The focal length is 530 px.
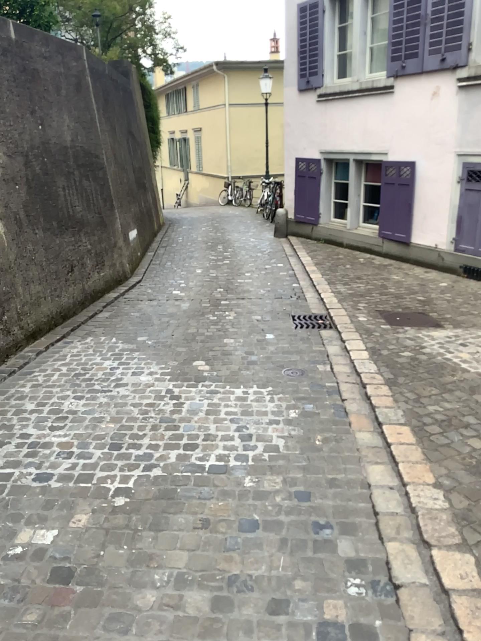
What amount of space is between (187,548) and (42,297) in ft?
10.5

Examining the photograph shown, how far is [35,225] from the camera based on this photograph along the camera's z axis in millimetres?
4660

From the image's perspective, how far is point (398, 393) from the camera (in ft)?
11.4

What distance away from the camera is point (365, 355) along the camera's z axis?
4.12 meters

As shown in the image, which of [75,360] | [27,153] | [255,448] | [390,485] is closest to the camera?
[390,485]

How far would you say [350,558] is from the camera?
2.09 m

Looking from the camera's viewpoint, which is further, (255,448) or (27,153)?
(27,153)

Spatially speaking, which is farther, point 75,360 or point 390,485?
point 75,360

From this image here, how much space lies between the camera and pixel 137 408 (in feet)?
10.9

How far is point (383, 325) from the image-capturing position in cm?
491

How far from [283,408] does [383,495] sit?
39.5 inches

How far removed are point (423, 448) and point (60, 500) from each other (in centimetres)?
184

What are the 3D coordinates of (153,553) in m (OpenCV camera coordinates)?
(-0.34, 0.96, 2.11)

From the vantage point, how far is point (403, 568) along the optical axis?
2041 millimetres

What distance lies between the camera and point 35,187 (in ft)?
15.5

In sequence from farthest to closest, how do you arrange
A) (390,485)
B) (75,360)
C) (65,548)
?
(75,360)
(390,485)
(65,548)

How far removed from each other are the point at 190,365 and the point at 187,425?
93 centimetres

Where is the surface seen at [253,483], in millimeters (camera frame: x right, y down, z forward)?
(66, 824, 2568)

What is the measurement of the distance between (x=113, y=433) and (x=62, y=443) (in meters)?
0.27

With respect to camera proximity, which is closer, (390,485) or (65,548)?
(65,548)

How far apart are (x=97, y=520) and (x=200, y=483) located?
0.51 metres

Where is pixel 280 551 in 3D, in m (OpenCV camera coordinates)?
(0.17, 0.96, 2.13)

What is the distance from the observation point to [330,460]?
276cm
